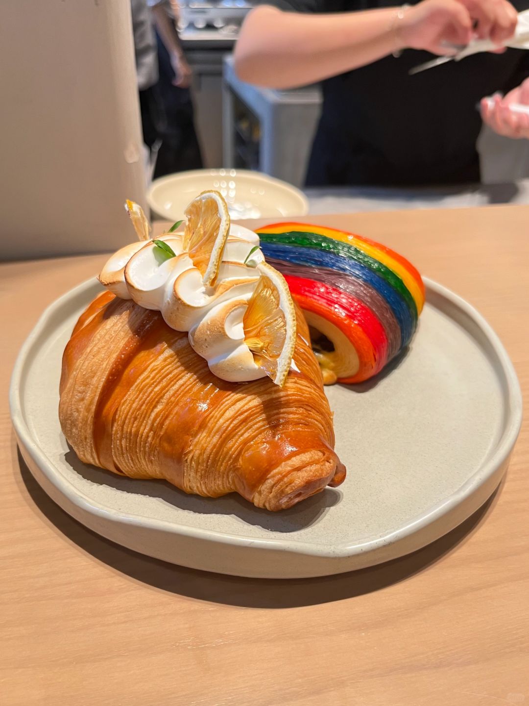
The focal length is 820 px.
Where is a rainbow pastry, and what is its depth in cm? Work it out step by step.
Pixel: (348, 295)
Edges: (287, 223), (396, 354)
Apparent size = √((396 − 287)² + (354 − 223)²) = 170 px
True size ≈ 9.0 cm
Depth = focal length × true size ÷ apparent size = 820 × 9.0 ÷ 170 = 43.4 cm
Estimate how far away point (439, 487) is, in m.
0.36
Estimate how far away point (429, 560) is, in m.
0.35
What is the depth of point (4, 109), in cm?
48.2
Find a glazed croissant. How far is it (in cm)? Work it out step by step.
Pixel: (192, 412)
Edges: (63, 364), (345, 471)
Apparent size = √((345 − 63)² + (471 − 364)²) = 302 px
True size ≈ 12.9 cm
Depth = focal length × true size ÷ apparent size = 820 × 12.9 ÷ 302 = 35.0 cm
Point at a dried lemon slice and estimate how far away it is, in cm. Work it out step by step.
Pixel: (271, 325)
Edges: (265, 263), (276, 384)
Apparent size = √((276 − 265)² + (384 − 263)²) = 121 px
True size ≈ 5.1 cm
Depth = focal length × true size ÷ apparent size = 820 × 5.1 ÷ 121 = 34.6 cm
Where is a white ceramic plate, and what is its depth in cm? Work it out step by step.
Pixel: (380, 445)
Edges: (38, 481), (514, 438)
Apparent size = √((514 − 38)² + (481 − 438)²) = 478 px
True size ≈ 21.4 cm
Depth = focal length × true size ÷ apparent size = 820 × 21.4 ÷ 478 = 36.7 cm
